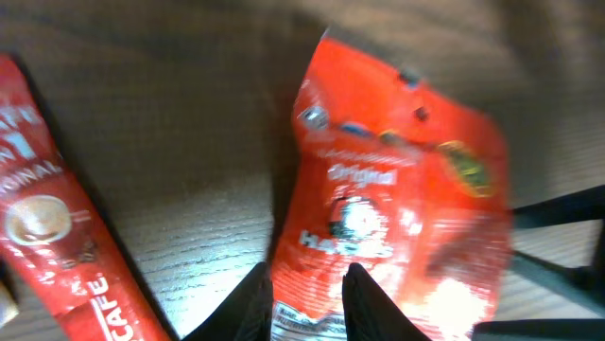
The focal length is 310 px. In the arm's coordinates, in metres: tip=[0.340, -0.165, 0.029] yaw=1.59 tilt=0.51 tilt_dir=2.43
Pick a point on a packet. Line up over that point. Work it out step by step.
Packet: at (400, 211)
Going straight down, the gripper lands at: (280, 254)
Gap right in the image: about 0.043 m
Gap up in the image: about 0.016 m
Image right, in the arm's axes = (cos(yaw), sin(yaw)) = (cos(1.59), sin(1.59)) = (-0.019, 1.000)
Image up, in the arm's axes = (-sin(yaw), cos(yaw)) = (-1.000, -0.019)
Move = gap right * image right + gap up * image up = 0.043 * (-0.019, 1.000) + 0.016 * (-1.000, -0.019) = (-0.017, 0.043) m
Target = tip + move = (0.340, -0.165) + (-0.017, 0.043) = (0.323, -0.122) m
Distance to move = sqrt((-0.017)^2 + 0.043^2) = 0.046 m
Lined up before the move (within 0.02 m)? 0.046 >= 0.02, so no
